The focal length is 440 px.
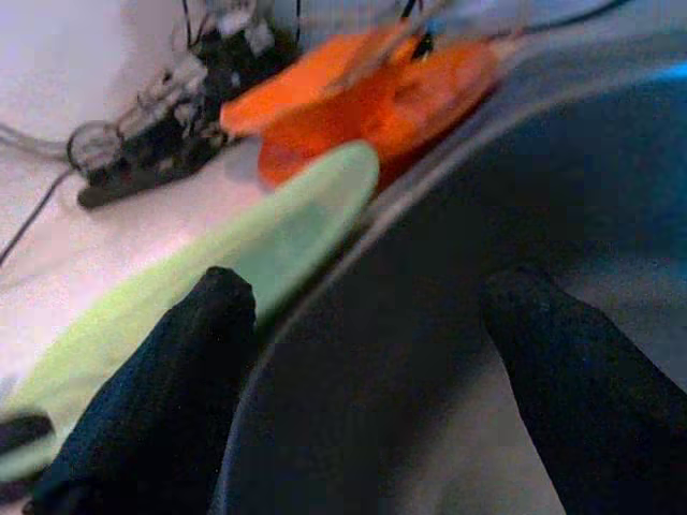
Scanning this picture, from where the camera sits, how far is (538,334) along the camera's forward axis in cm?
7.8

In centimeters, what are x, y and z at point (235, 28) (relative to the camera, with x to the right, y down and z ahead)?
(-15.4, -32.4, 62.6)

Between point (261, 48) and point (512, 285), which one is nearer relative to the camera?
point (512, 285)

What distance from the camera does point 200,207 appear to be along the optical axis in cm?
43.3

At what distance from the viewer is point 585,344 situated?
0.225 ft

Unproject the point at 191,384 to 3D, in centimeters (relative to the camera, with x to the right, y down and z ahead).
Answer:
(-2.3, 2.1, 6.8)

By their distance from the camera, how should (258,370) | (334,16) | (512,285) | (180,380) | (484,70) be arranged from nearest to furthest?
1. (180,380)
2. (512,285)
3. (258,370)
4. (484,70)
5. (334,16)

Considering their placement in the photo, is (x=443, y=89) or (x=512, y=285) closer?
(x=512, y=285)

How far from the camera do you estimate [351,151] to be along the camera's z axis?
288mm

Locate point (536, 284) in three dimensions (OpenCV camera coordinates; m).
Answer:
(0.039, 0.007, 0.086)

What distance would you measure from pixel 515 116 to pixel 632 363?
0.268 meters

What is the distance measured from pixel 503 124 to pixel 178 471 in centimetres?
29.4

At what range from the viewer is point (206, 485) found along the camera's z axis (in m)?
0.072

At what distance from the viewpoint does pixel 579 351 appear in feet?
0.225

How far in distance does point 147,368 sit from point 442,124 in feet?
0.944

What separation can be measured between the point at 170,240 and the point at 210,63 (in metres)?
0.361

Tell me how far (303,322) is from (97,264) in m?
0.319

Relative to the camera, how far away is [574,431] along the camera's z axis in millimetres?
68

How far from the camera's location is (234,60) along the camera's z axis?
62.8 cm

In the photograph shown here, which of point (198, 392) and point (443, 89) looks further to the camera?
point (443, 89)

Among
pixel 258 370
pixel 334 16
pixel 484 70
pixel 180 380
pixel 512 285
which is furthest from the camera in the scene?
pixel 334 16

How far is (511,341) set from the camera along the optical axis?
0.085 m
